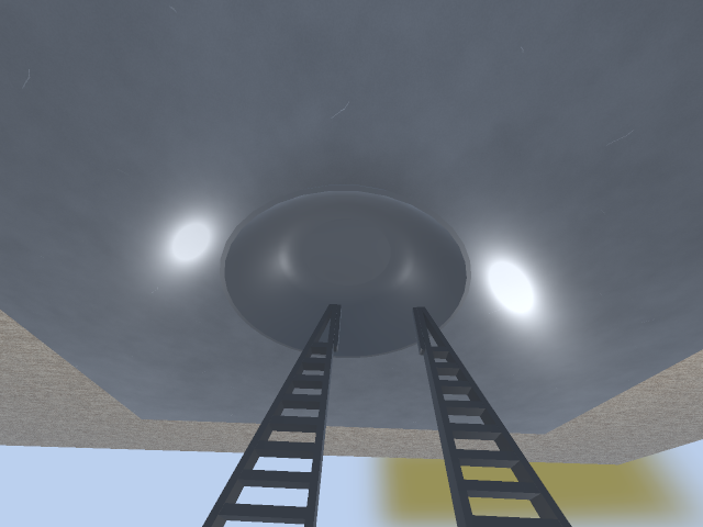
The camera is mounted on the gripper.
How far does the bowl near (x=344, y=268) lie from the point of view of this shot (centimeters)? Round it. Roughly 24 cm.
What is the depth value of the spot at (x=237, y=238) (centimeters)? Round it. 16 cm or so.
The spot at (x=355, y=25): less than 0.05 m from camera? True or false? false
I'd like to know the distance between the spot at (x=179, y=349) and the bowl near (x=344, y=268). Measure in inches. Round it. My estimate is 10 in.
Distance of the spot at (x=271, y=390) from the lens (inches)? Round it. About 17 in from the camera.
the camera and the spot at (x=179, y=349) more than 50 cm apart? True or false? false
